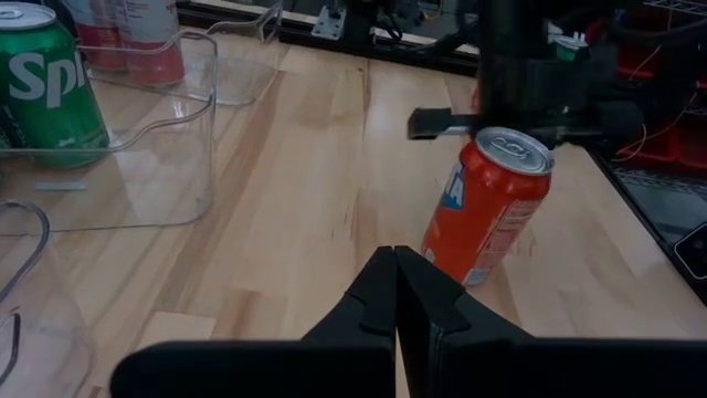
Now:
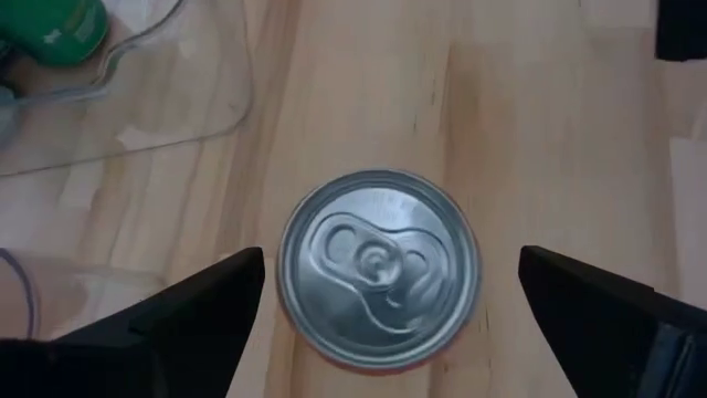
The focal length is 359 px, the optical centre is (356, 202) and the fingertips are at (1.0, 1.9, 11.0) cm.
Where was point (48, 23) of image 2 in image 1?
[67, 133]
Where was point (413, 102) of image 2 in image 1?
[332, 219]
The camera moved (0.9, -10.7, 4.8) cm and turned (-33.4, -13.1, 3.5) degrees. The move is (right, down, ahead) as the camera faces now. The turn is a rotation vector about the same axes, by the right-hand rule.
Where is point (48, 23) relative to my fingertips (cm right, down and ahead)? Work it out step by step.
Match in image 1: (67, 133)
Lens distortion: small
Corrected for the turn = (67, 133) rotated by (33.4, 13.1, -3.5) degrees = (111, -87)
Disparity in y = -87 - 23 = -110 px
Pixels from centre = -87 - 202 = -289 px
Depth = (focal length * move down - pixels from centre * move ahead) / disparity = (359 * (-10.7) - (-289) * 4.8) / (-110) = (-3841.3 - (-1387.2)) / (-110) = -2454.1 / (-110) = 22.3 cm
Right of the camera: about -19.4 cm
Down from the camera: about -11.2 cm
From the fingertips = (right, down, depth) - fingertips = (-19.4, -11.2, 22.3) - (1.0, 1.9, 11.0) = (-20.4, -13.1, 11.3) cm
Would closing now pinch that exact spot? no
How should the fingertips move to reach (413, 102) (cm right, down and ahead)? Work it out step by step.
Match in image 1: (332, 219)
Lens distortion: small
Corrected for the turn = (332, 219) rotated by (33.4, 13.1, -3.5) degrees = (414, -14)
Disparity in y = -14 - 102 = -116 px
Pixels from centre = -14 - 202 = -216 px
Depth = (focal length * move down - pixels from centre * move ahead) / disparity = (359 * (-10.7) - (-216) * 4.8) / (-116) = (-3841.3 - (-1036.8)) / (-116) = -2804.5 / (-116) = 24.2 cm
Right of the camera = (x - centre x) * depth / focal length = (413 - 356) * 24.2 / 359 = 3.8 cm
Down from the camera = (y - centre y) * depth / focal length = (102 - 202) * 24.2 / 359 = -6.7 cm
From the fingertips = (right, down, depth) - fingertips = (3.8, -6.7, 24.2) - (1.0, 1.9, 11.0) = (2.8, -8.6, 13.2) cm
Would closing now pinch that exact spot? no
